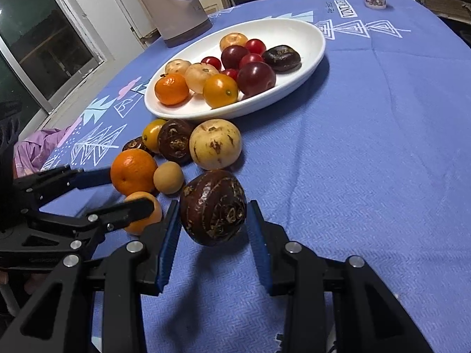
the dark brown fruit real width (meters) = 0.040
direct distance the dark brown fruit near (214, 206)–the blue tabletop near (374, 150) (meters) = 0.128
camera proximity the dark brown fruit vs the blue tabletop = dark brown fruit
